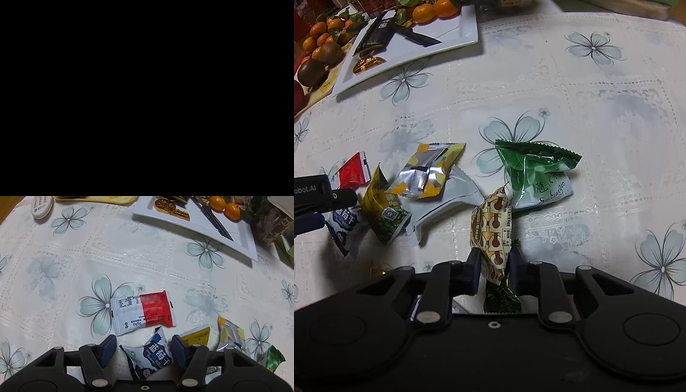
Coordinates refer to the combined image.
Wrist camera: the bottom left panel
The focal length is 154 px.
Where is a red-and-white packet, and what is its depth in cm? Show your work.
Location: (143, 310)
Edge pixels: (112, 317), (172, 306)
Apparent size = sqrt((172 - 112)^2 + (317 - 306)^2) = 61 px
True size: about 7.7 cm
Distance = focal length * true size / apparent size = 154 * 7.7 / 61 = 19.4 cm
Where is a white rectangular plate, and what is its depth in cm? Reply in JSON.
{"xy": [236, 238], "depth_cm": 25.7}
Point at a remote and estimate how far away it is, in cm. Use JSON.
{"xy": [42, 199], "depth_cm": 20.8}
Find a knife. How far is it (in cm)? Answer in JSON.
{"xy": [211, 215], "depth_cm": 25.0}
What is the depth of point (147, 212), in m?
0.224
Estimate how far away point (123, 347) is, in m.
0.161
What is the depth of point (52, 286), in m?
0.188
